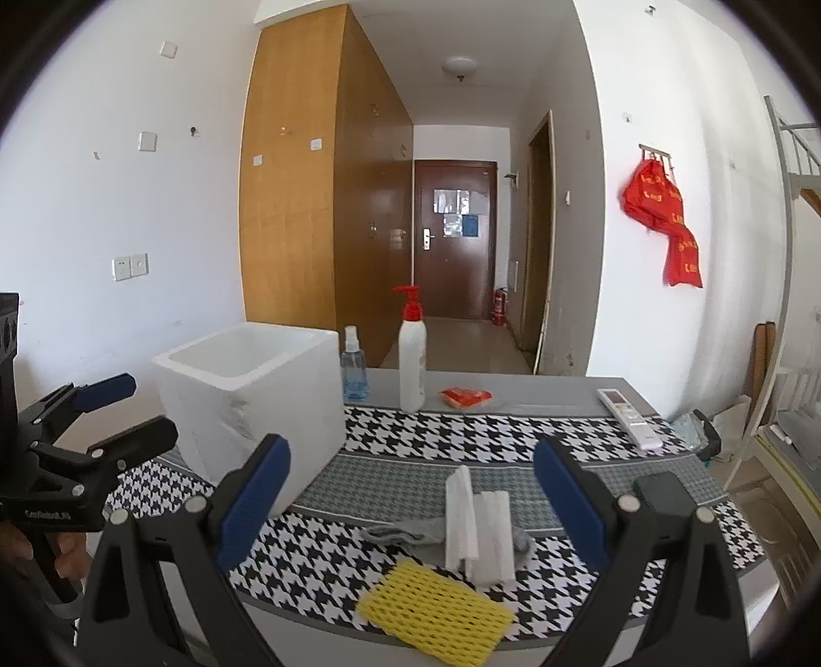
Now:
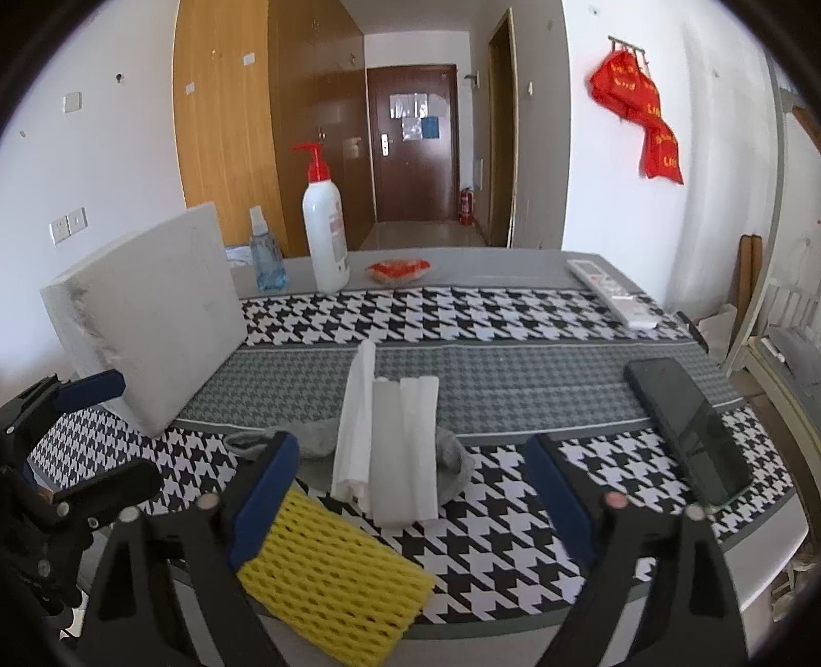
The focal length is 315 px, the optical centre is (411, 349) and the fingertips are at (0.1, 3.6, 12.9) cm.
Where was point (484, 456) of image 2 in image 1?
[538, 543]
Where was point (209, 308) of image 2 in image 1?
[326, 421]
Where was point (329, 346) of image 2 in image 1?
[420, 461]
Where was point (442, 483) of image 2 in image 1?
[516, 559]
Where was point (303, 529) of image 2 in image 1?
[428, 588]
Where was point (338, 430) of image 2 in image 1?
[446, 526]
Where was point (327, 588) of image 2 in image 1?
[447, 622]
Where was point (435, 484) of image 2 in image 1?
[512, 560]
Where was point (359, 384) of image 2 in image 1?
[463, 497]
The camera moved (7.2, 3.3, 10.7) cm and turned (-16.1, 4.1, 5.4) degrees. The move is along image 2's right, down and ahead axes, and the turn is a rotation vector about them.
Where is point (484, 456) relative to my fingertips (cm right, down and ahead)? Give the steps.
Same point in image 1: (538, 543)
Lens distortion: too large to triangulate
Depth by eye ≈ 19.4 cm
Right of the camera ≈ 4.8 cm
Down from the camera ≈ 7.0 cm
Offset = (right, down, depth) − fingertips = (4.8, 7.0, 19.4) − (0.1, 3.6, 12.9) = (4.7, 3.4, 6.5) cm
Is that point where the fingertips would close? no
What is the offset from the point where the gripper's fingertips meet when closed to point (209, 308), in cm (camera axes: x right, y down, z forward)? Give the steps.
Same point in image 1: (326, 421)
Lens distortion: too large to triangulate
Depth by eye ≈ 26.1 cm
Right of the camera ≈ -19.8 cm
Down from the camera ≈ -4.0 cm
Offset = (right, down, depth) − fingertips = (-19.8, -4.0, 26.1) − (0.1, 3.6, 12.9) = (-19.9, -7.6, 13.2) cm
Is that point where the fingertips would close? no
